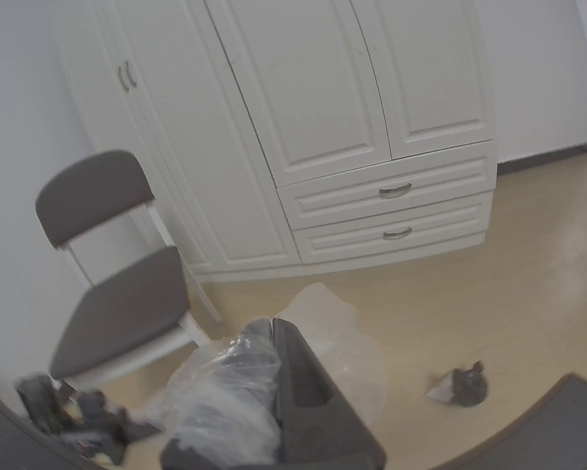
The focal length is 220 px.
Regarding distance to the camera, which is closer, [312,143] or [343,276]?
[312,143]

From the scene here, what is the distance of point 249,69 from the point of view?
1.729 ft

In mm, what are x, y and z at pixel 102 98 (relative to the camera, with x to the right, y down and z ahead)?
(-785, -550, 579)

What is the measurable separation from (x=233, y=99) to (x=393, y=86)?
489 millimetres

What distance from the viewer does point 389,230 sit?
795 mm

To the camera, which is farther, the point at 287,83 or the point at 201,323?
the point at 201,323

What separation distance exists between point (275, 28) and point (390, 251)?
2.876ft

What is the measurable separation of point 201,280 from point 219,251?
29.4 centimetres

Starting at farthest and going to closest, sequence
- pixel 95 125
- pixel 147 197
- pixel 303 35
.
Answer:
pixel 95 125 > pixel 147 197 > pixel 303 35

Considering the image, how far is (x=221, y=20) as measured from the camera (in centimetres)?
43.5

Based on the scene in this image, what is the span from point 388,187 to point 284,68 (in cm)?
49.7

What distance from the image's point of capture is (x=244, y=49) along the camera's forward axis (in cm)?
49.1

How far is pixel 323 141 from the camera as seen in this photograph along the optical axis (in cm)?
64.1

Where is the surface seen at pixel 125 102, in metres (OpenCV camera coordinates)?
(-0.644, -0.502, 0.594)

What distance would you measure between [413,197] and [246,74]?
0.674 meters

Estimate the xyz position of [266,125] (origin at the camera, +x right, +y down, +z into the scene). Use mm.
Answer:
(-80, -342, 626)

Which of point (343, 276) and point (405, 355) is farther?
point (343, 276)

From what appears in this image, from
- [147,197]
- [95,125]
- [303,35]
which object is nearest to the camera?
[303,35]

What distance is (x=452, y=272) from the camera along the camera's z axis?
0.749 metres

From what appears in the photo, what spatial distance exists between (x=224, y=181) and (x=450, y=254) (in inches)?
37.71

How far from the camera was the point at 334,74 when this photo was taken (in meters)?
0.519

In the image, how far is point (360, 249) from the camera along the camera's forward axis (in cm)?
86.7

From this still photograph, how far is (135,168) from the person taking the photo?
526 millimetres
